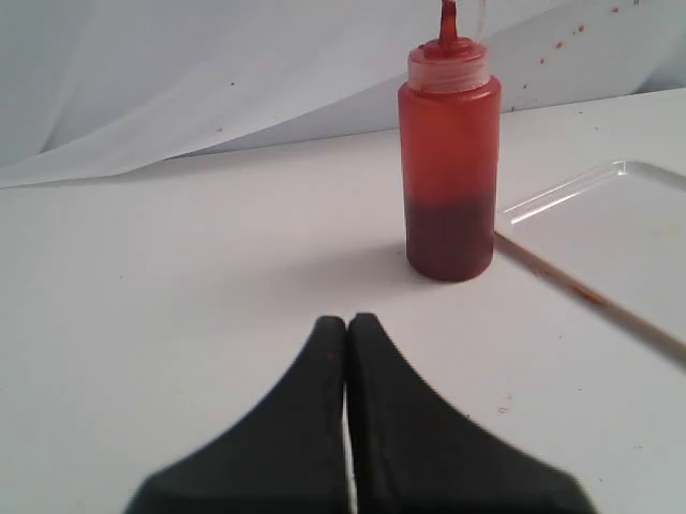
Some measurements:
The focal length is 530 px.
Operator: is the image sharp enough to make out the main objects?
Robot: Yes, the main objects are clear enough to make out, though the image is a little soft.
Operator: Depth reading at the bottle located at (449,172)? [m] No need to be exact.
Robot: 0.36
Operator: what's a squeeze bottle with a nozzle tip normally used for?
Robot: It's normally used for dispensing liquids or sauces in a controlled way.
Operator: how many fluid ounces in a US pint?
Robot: There are 16 US fluid ounces in a US pint.
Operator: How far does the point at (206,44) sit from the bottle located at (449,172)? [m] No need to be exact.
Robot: 0.34
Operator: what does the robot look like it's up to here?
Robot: Probably approaching items on a table to manipulate them
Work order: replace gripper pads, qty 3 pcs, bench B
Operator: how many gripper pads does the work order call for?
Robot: It calls for 3 pcs.
